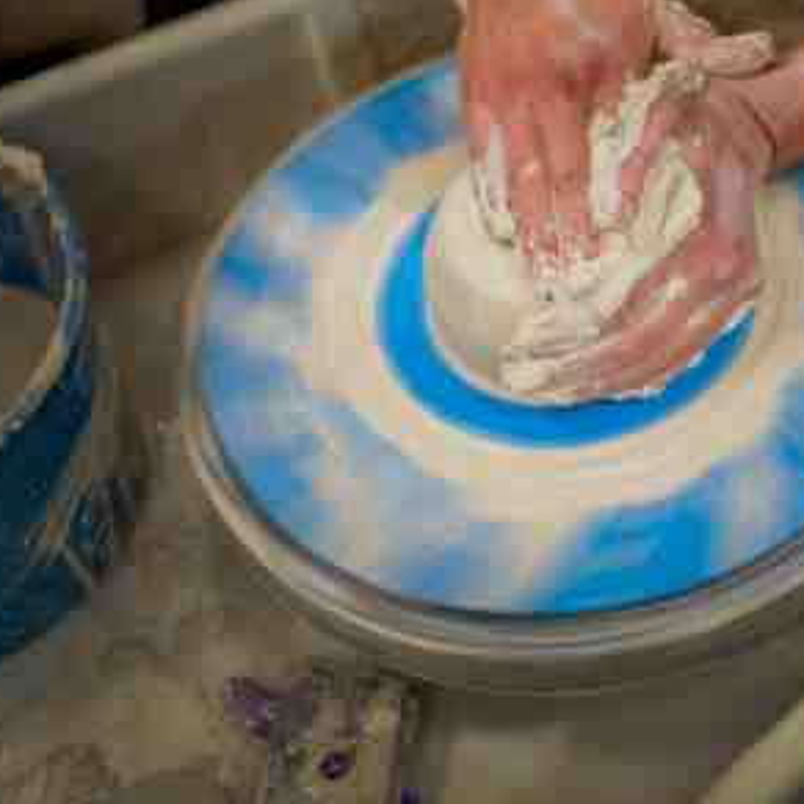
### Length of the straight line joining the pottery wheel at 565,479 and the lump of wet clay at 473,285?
Roughly 0.092 meters.

